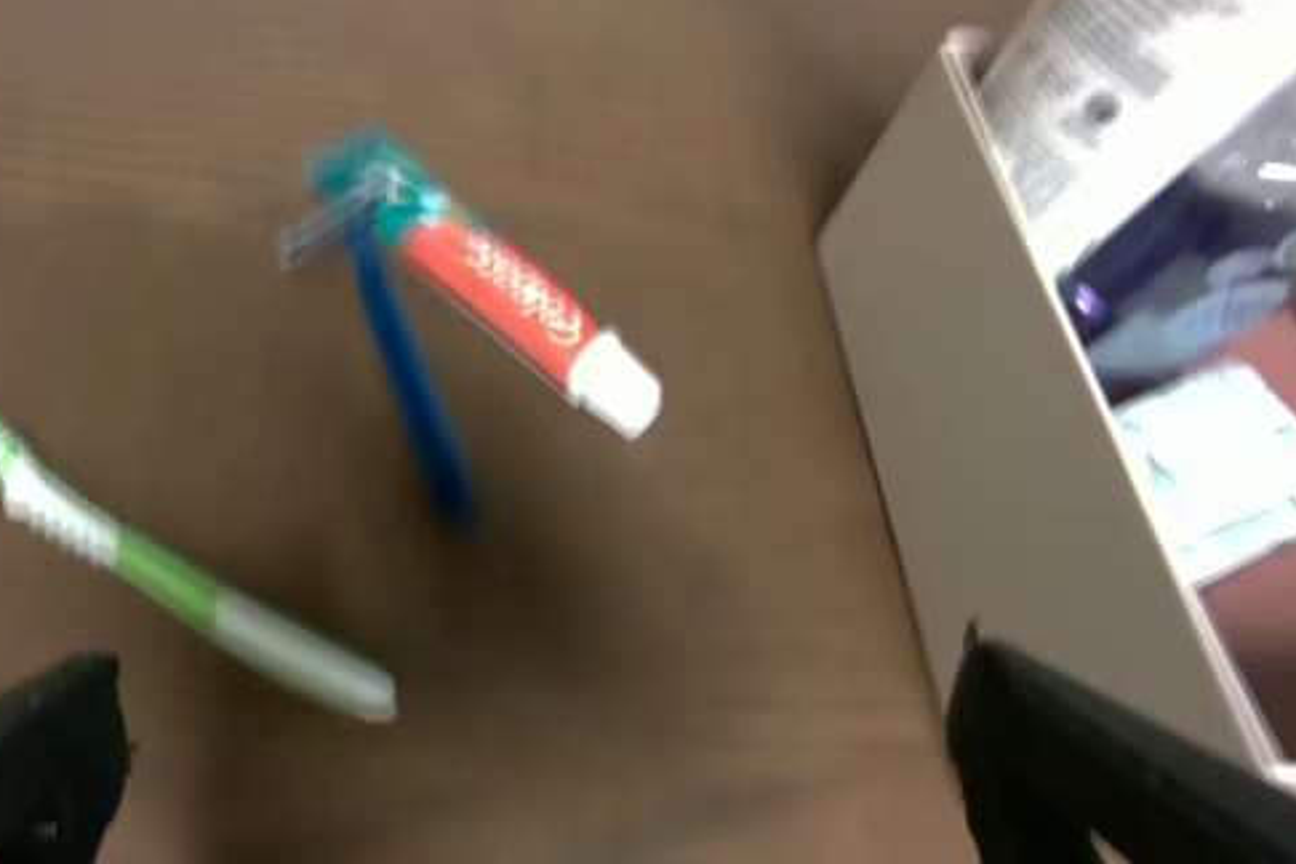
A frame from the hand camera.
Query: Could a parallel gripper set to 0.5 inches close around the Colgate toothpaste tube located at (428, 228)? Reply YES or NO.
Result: NO
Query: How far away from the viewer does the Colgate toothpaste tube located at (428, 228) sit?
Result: approximately 28.3 centimeters
